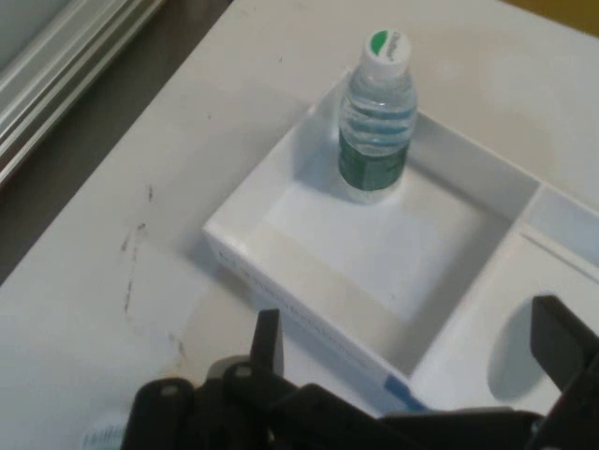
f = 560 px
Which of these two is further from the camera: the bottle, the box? the box
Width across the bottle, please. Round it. around 0.06 metres
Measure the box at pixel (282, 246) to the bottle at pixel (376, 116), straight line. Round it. around 0.16 metres
